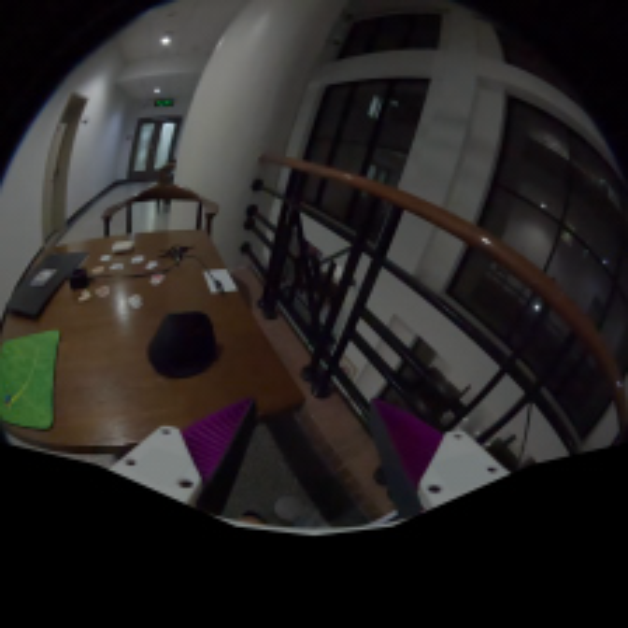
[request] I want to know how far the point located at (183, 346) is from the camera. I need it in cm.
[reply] 30.8 centimeters.
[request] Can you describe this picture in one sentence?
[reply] A gripper with purple-lined fingers is held near a brown wooden table with a black hat-like object, a green cloth or mat and some small items on it, beside a railing and tall dark windows.
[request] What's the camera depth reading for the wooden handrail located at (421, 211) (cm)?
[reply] 54.7 centimeters.
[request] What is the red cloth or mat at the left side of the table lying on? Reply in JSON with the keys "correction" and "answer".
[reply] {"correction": "The cloth or mat is green, not red.", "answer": "It is lying on the brown wooden table."}
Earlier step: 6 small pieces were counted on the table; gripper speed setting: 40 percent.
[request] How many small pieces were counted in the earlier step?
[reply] The earlier step counted 6 small pieces.
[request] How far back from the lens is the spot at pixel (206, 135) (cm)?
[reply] 116.2 centimeters.
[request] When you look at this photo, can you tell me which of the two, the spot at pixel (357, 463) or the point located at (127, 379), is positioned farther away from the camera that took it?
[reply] The spot at pixel (357, 463).
